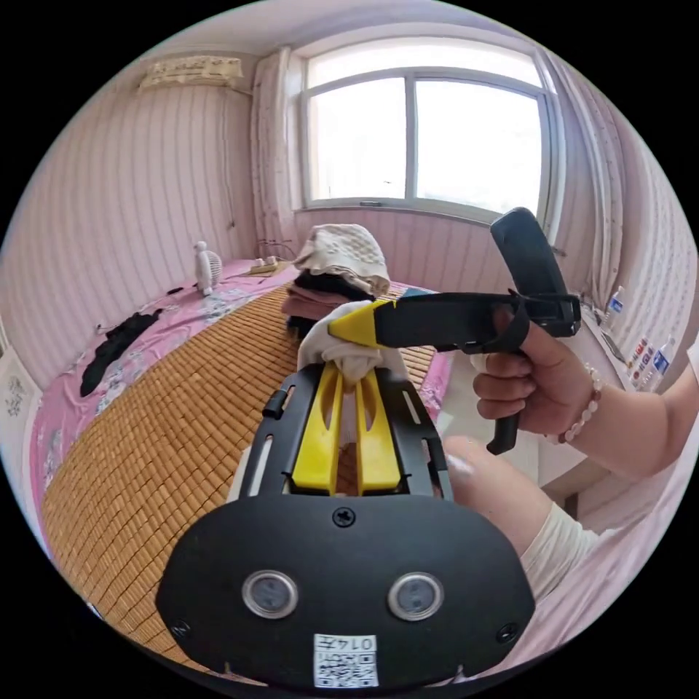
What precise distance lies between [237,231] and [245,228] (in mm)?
97

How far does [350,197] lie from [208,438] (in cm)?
203.8

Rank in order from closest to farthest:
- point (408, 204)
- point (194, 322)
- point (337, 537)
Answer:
point (337, 537), point (194, 322), point (408, 204)

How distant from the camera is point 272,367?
66.8 centimetres

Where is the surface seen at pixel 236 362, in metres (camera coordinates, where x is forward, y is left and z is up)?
(0.685, 0.421, -0.018)

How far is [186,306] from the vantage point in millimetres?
1064

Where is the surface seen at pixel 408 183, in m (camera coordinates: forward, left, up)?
(1.266, -0.459, 1.389)

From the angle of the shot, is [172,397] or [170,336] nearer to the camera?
[172,397]

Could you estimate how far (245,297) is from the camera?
3.624 ft

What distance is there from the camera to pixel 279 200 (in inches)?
60.08

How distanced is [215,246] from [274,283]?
3.545 ft

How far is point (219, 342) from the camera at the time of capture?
2.534ft

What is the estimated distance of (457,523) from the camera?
1.66 inches

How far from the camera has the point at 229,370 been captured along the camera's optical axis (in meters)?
0.65

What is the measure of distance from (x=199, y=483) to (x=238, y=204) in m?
2.35

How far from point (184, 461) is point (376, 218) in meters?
1.89

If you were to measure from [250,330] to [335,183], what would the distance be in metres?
1.75

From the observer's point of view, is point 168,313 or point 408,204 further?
point 408,204

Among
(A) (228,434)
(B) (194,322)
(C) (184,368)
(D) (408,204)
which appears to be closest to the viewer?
(A) (228,434)

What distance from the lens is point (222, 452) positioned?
1.406ft

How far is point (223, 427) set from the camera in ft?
1.59

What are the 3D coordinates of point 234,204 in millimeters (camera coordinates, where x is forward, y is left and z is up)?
(1533, 1180, 1543)

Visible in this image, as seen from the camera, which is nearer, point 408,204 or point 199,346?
point 199,346
